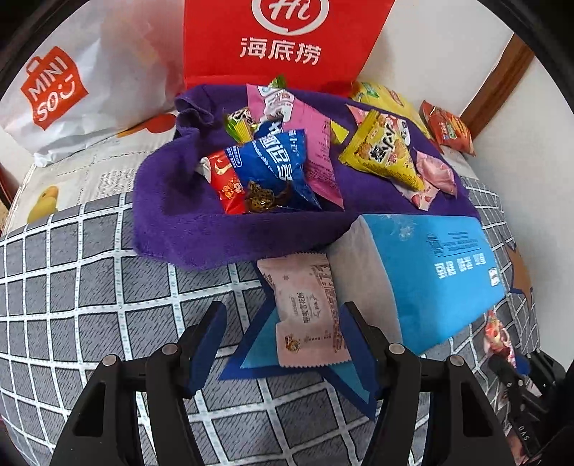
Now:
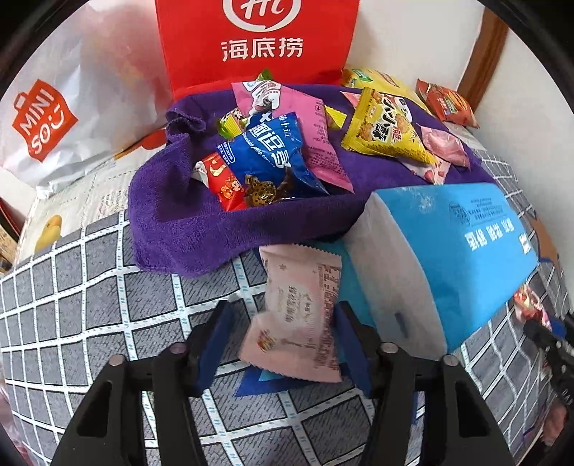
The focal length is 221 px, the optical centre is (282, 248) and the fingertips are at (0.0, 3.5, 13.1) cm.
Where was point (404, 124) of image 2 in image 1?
[401, 150]
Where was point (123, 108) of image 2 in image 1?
[135, 87]
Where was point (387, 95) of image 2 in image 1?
[391, 116]
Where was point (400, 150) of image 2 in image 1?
[392, 172]
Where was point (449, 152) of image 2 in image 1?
[439, 180]
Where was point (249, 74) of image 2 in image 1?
[263, 73]
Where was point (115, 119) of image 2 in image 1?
[125, 97]
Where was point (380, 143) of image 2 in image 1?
[375, 164]
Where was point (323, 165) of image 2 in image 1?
[319, 179]
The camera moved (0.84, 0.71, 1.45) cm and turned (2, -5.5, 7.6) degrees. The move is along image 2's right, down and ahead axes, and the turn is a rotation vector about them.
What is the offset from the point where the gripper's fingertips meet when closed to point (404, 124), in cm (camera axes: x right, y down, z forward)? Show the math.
In image 1: (401, 150)
Lens distortion: too large to triangulate
Estimated depth ~ 15.1 cm
Right of the camera ~ 10.8 cm
Down from the camera ~ -11.1 cm
From the fingertips = (right, down, depth) - fingertips = (10.8, -11.1, 15.1) - (0.0, 3.5, 13.1) = (10.8, -14.6, 2.0) cm
Between the fingers? no
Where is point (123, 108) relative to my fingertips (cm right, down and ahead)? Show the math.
In image 1: (135, 87)
Lens distortion: too large to triangulate
Estimated depth ~ 16.3 cm
Right of the camera ~ -18.1 cm
Down from the camera ~ -16.1 cm
From the fingertips = (right, down, depth) - fingertips = (-18.1, -16.1, 16.3) - (0.0, 3.5, 13.1) = (-18.1, -19.6, 3.2) cm
Between the fingers? no
